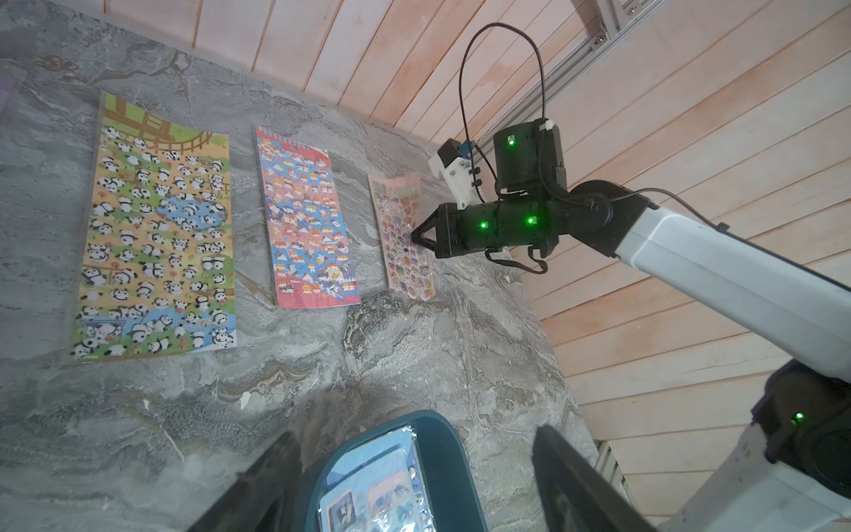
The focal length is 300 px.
If the gripper moves 40cm in the direction it points, is it still short of the blue-and-red sheet at (305, 221), or not? Yes or no?
Answer: no
Compared with the jaws, is the blue-and-red sheet at (305, 221) on the left or the right?
Answer: I'd say left.
what's the in-plane offset to the panda sheet at (156, 230) from the tool tip's line
Answer: 22.2cm left and 0.4cm up in the end effector's frame.
Teleop check — nudging the hand 42cm forward, would it still be short of the panda sheet at (156, 230)? Yes or no?
Answer: no
